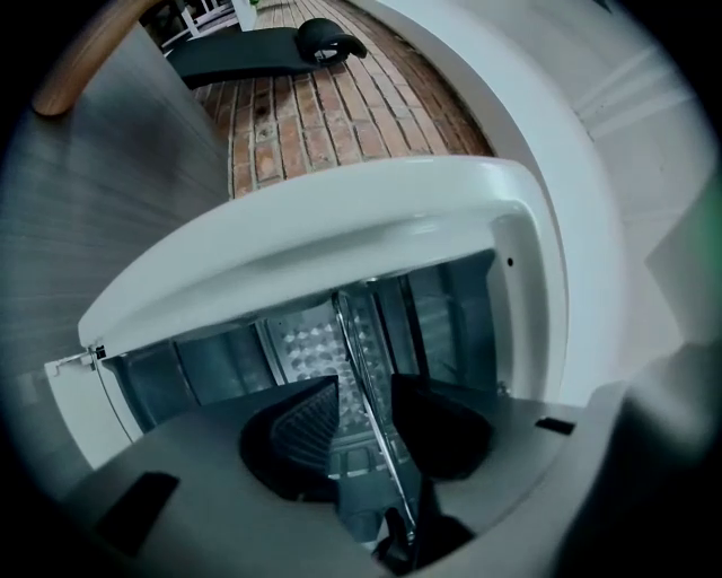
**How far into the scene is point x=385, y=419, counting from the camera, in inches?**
10.7 inches

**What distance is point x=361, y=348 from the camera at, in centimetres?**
24.4 centimetres

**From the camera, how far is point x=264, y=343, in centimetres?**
26.4 centimetres

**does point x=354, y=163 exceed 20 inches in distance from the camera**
no

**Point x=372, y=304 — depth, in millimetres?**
243 millimetres

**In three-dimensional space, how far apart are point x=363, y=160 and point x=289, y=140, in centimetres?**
17.9 centimetres

